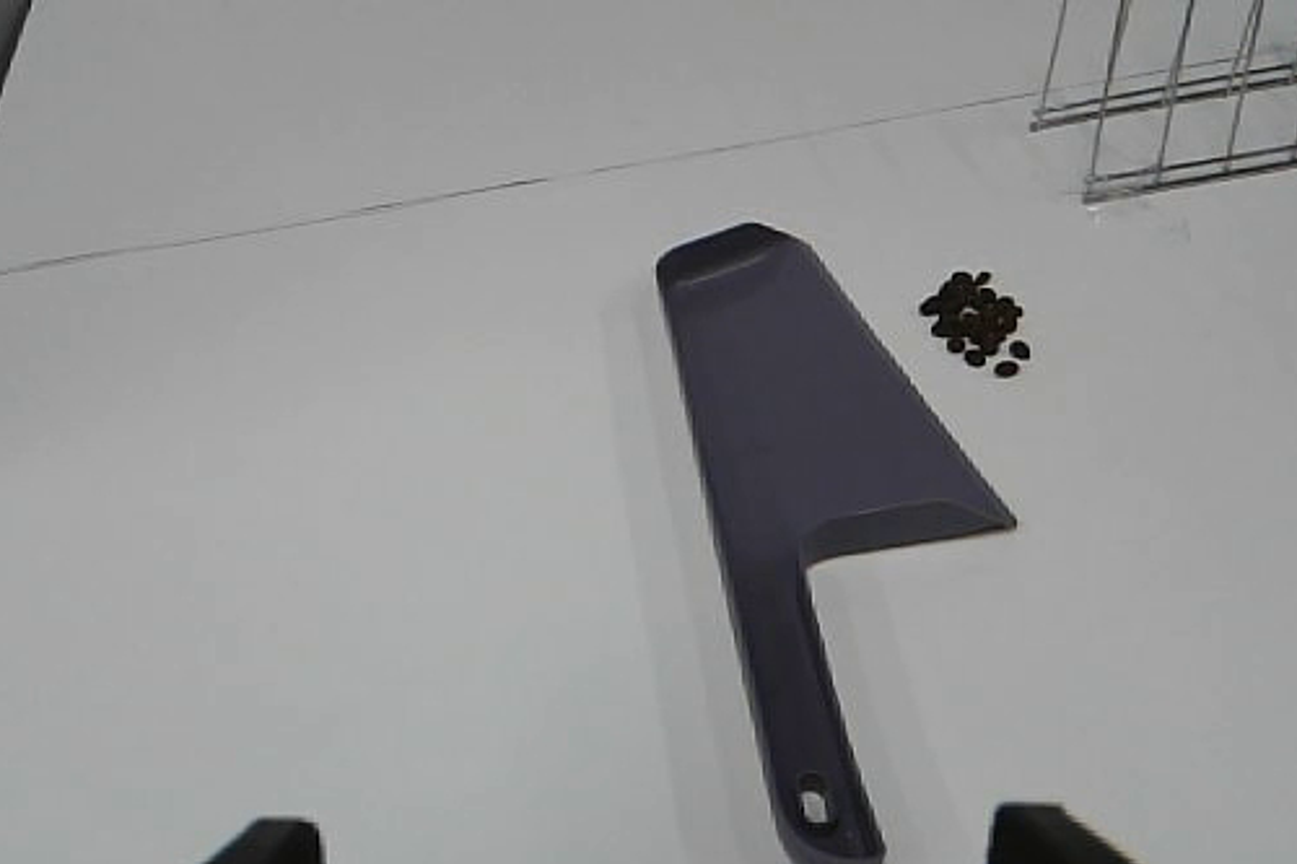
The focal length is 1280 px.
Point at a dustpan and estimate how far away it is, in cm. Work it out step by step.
Pixel: (821, 481)
Edges: (722, 568), (1005, 506)
Apparent size = √((1005 − 722)² + (568 − 506)²) = 290 px
Physical size ≈ 11.5 cm
Depth = focal length × physical size / apparent size = 1280 × 11.5 / 290 = 50.8 cm
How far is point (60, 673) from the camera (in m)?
0.485
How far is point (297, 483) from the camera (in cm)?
54.3
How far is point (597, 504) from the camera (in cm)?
52.2
